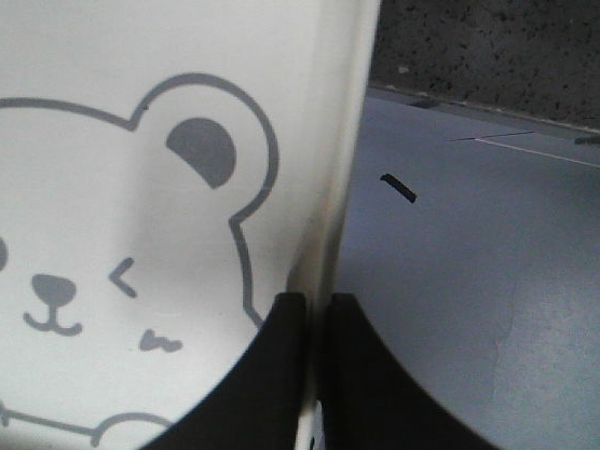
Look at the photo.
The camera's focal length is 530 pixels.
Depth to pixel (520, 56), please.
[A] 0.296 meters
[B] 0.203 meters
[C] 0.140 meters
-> B
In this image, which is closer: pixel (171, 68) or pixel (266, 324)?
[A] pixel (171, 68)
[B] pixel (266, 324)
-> B
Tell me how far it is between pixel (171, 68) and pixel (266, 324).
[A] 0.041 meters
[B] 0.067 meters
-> B
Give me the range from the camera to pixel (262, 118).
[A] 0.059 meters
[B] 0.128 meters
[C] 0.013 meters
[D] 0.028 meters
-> B
